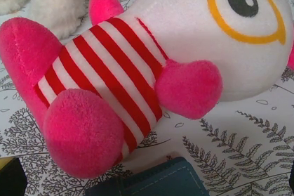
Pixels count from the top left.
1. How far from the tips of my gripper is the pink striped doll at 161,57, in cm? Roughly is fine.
7 cm.
